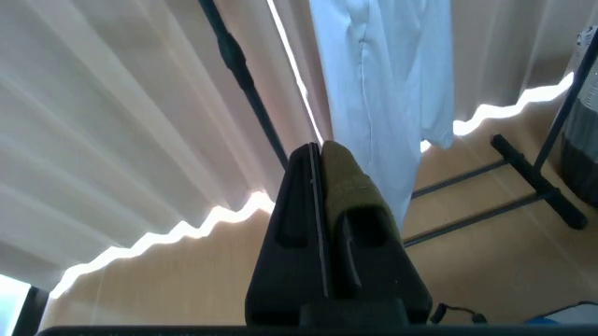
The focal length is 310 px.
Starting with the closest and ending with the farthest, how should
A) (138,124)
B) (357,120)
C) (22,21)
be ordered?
(357,120), (22,21), (138,124)

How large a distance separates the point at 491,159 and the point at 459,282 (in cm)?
47.1

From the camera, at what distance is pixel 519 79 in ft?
3.406

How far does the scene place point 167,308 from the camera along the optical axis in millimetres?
1197

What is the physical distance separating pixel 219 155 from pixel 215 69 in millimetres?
355

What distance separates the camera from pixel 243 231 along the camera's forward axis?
1297mm

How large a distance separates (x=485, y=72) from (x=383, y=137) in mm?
750

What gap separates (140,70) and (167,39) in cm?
11.1

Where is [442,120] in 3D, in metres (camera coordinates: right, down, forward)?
(0.385, -0.118, 0.785)

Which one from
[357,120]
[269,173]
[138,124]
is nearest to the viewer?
[357,120]

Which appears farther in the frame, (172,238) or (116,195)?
(172,238)

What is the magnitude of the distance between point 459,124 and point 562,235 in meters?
0.491

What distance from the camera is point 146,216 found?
117.8 centimetres

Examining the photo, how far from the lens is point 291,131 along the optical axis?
101.5 cm

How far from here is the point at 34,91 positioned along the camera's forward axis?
717mm

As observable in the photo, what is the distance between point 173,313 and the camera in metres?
1.181

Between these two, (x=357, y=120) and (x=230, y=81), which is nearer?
(x=357, y=120)

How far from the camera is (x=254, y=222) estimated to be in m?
1.305

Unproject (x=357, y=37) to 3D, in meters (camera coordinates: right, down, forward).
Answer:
(0.069, -0.142, 0.334)

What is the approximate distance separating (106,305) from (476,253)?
146.3 centimetres

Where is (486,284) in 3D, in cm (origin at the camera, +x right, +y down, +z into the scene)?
(56.9, 35.6, 88.3)

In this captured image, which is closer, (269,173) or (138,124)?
(138,124)

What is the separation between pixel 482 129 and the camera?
1.159 metres
